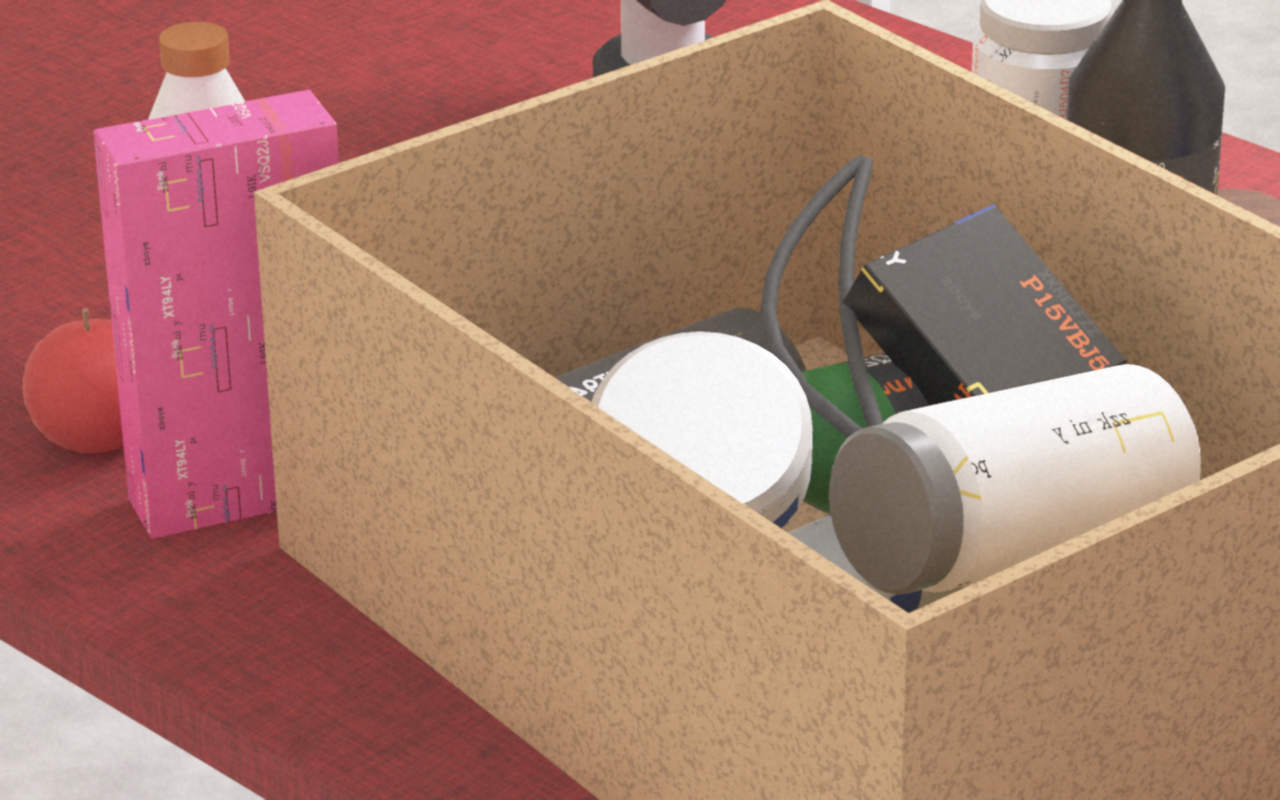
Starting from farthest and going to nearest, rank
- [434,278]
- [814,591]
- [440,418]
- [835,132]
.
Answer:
[835,132]
[434,278]
[440,418]
[814,591]

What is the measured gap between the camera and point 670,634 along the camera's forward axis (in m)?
1.317

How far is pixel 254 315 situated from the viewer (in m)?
1.528

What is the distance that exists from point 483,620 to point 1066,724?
264 millimetres

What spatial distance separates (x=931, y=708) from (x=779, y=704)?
0.072 m

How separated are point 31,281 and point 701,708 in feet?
1.879

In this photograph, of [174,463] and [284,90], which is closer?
[174,463]

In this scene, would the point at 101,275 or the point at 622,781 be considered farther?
the point at 101,275

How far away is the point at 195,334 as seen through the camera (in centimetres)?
152.2

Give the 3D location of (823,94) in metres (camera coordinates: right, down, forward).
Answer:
(0.082, -0.137, 1.638)

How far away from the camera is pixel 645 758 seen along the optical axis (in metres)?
1.360

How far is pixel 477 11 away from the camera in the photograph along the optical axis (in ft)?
6.652

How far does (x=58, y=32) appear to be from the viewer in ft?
6.593

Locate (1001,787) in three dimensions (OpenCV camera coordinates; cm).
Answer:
(12.5, 13.4, 126.1)

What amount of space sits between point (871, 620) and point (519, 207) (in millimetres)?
398

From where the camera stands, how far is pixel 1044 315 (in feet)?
4.753

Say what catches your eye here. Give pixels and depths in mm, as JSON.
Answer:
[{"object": "box", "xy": [197, 299], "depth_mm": 1514}]

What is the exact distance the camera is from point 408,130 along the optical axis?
1900mm
